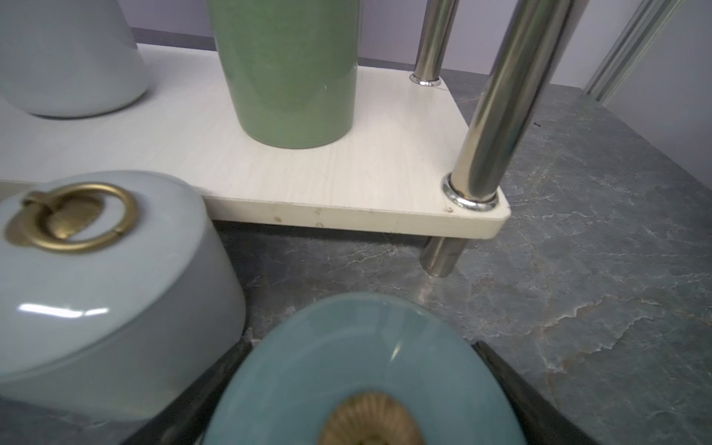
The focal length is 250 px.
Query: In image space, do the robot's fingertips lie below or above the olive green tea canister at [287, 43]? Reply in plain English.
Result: The robot's fingertips appear below the olive green tea canister at [287, 43] in the frame.
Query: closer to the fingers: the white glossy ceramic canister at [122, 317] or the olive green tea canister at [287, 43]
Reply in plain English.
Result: The white glossy ceramic canister.
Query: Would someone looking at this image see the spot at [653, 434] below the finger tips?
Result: Yes.
